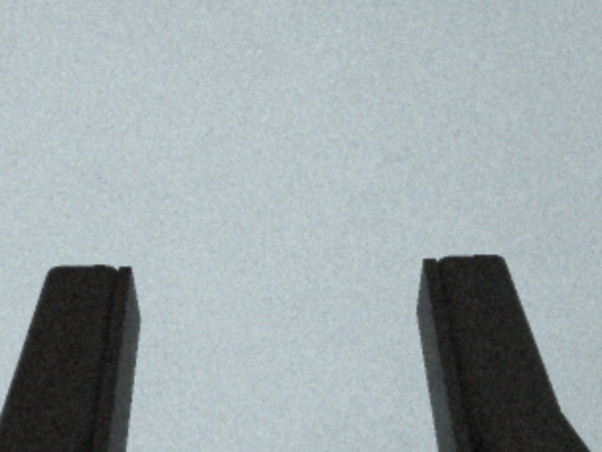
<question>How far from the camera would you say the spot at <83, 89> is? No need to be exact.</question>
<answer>Approximately 426 mm.</answer>
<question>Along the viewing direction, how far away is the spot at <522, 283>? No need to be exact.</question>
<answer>560 mm.</answer>
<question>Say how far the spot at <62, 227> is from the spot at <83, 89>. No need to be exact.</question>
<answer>It comes to 76 mm.</answer>
